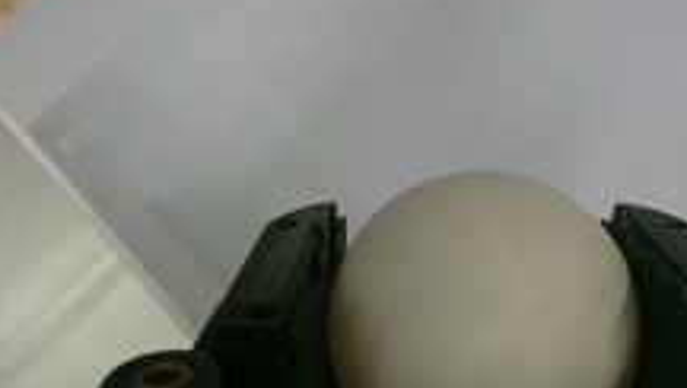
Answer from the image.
How far away does pixel (612, 87) sit from the point where this was shot?
approximately 261 mm
What's the straight distance from pixel (271, 154) over to pixel (621, 179)?
approximately 136 mm
What's the depth of pixel (341, 131) in this frame?
approximately 278 mm
Estimate depth: pixel (504, 74).
approximately 270 mm
